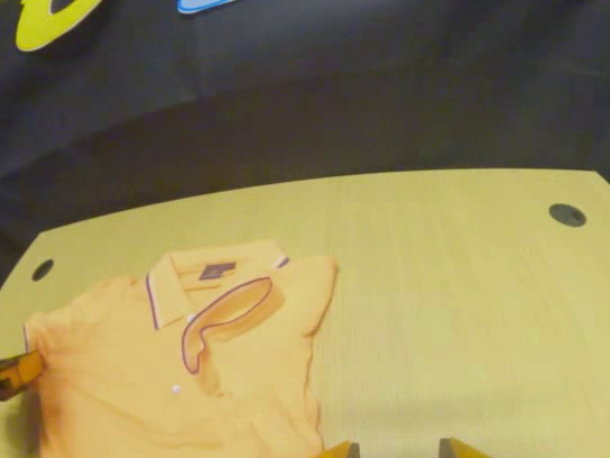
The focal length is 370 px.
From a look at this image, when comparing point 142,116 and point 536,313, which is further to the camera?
point 142,116

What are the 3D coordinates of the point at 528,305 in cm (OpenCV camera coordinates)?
(21.7, 8.0, 29.4)

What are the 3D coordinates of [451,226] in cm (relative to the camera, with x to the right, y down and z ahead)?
(18.4, -0.8, 43.0)

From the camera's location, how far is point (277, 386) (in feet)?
0.897

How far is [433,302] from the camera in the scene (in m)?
0.328

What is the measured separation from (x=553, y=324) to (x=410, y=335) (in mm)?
140

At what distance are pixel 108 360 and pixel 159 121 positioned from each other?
41.3cm

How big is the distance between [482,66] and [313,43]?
24.3cm

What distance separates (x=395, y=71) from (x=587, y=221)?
14.37 inches

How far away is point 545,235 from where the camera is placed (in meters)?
0.380

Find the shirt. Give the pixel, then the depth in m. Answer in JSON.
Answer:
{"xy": [172, 395], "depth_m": 0.289}

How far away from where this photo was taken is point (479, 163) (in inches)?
21.34

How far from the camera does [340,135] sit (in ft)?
1.786

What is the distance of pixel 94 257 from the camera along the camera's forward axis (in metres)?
0.556

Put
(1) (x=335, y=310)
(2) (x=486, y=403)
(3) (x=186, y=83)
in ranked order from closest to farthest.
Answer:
(2) (x=486, y=403) < (1) (x=335, y=310) < (3) (x=186, y=83)

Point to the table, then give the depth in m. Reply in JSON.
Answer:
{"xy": [553, 349], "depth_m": 0.242}

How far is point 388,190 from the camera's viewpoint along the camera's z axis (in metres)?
0.535

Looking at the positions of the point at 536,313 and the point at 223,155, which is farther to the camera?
the point at 223,155

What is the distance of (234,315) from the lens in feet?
1.109
